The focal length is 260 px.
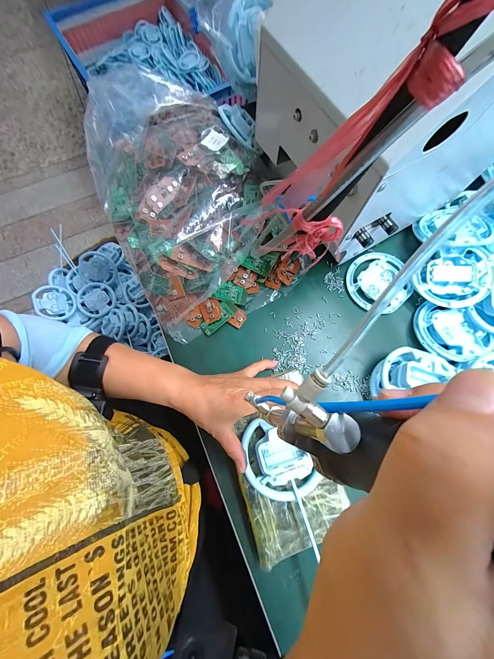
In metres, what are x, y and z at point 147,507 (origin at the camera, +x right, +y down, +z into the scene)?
(-0.103, 0.185, 0.266)

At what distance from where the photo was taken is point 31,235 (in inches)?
48.29

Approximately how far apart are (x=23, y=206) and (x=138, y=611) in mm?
1759

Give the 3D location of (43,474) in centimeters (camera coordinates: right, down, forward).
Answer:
(-13.1, 9.4, 16.6)

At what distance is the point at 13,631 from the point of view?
129mm

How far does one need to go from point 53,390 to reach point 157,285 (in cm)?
21.1

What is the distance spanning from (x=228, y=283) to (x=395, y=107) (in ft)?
1.00

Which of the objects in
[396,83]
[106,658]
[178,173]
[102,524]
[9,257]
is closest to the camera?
[396,83]

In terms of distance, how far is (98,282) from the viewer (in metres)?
0.77

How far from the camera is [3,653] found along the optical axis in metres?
0.12

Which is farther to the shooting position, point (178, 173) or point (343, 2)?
point (178, 173)

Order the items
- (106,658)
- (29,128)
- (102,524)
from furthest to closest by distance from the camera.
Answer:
(29,128) > (102,524) > (106,658)

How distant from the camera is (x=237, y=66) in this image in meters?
0.43

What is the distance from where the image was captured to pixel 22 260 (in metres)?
1.21

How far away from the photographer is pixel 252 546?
0.32 metres

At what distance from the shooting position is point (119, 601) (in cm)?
16.2

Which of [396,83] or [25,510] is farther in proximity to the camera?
[25,510]

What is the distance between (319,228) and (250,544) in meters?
0.37

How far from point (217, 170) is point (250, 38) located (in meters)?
0.23

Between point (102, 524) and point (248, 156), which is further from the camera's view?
point (248, 156)

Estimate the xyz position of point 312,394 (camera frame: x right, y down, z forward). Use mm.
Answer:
(27, 27, 107)

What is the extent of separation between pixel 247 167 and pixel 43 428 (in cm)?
40.5

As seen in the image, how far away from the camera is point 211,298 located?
1.302 ft
